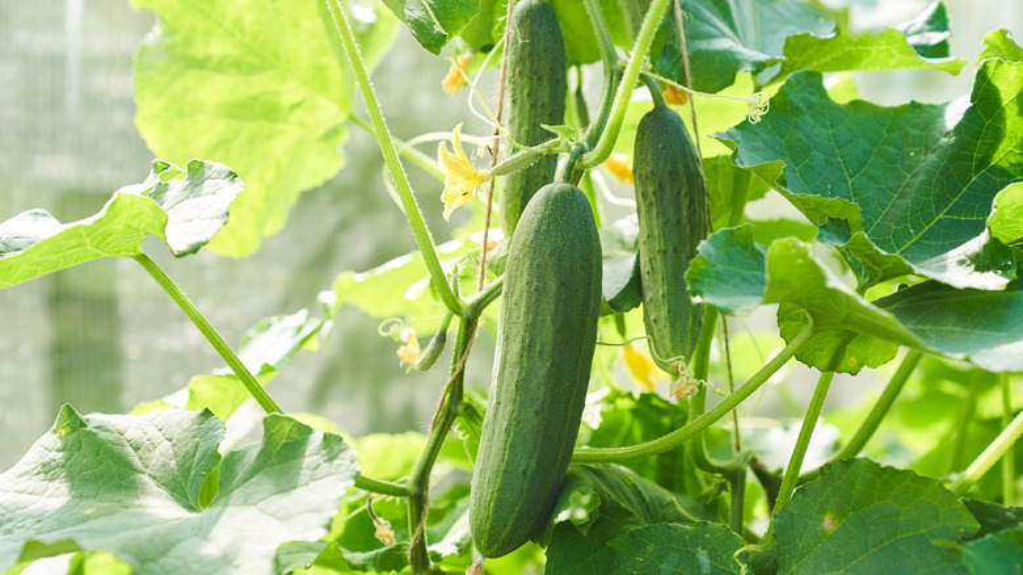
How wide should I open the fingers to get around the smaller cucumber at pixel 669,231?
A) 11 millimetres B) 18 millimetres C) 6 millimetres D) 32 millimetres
D

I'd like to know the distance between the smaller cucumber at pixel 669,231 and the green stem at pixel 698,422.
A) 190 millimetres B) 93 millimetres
B

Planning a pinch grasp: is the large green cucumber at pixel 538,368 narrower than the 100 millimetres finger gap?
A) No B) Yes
B

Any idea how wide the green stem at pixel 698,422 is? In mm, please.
6 millimetres.

